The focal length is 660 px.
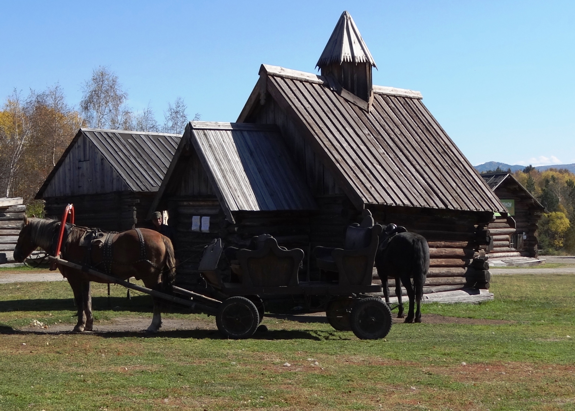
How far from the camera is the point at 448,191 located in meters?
17.0

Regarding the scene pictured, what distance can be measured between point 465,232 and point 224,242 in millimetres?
7259

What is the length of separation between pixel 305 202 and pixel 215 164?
235cm

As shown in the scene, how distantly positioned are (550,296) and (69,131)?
40.5m

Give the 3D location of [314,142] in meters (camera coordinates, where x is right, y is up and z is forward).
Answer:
(0.63, 1.47, 15.45)

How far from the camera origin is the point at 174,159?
50.4 ft

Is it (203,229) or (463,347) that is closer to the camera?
(463,347)

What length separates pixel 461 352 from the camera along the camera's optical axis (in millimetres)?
9531

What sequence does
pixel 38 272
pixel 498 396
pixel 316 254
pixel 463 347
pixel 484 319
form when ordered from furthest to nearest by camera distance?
pixel 38 272, pixel 484 319, pixel 316 254, pixel 463 347, pixel 498 396

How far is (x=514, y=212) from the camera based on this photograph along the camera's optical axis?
40219mm

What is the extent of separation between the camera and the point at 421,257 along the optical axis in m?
13.0

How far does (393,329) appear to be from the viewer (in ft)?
39.0

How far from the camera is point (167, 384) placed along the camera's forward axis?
722cm

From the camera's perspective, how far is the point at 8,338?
33.9ft

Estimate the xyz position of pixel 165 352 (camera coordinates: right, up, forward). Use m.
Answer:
(-1.69, -2.02, 9.14)

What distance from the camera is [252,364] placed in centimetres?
840

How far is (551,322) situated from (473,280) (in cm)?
473

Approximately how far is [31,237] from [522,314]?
422 inches

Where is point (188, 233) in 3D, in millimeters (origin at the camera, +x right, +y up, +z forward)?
(-2388, -670, 15953)

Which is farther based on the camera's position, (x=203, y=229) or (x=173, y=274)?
(x=203, y=229)

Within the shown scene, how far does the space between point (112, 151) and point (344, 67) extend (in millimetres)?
11511

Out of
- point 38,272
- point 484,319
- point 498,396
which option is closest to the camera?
point 498,396
